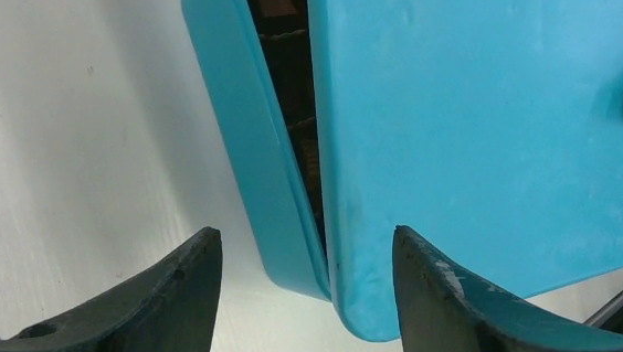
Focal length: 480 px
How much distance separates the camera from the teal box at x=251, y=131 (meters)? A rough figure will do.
I'd estimate 0.22 meters.
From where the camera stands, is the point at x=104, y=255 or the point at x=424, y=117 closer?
The nearer one is the point at x=424, y=117.
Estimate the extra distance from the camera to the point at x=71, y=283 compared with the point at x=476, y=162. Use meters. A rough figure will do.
My estimate is 0.03 meters.
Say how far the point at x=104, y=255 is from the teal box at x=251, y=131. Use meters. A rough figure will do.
0.09 meters
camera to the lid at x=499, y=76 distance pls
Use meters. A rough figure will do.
Approximately 0.17 meters.
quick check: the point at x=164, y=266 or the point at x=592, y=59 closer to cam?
The point at x=164, y=266 is closer.
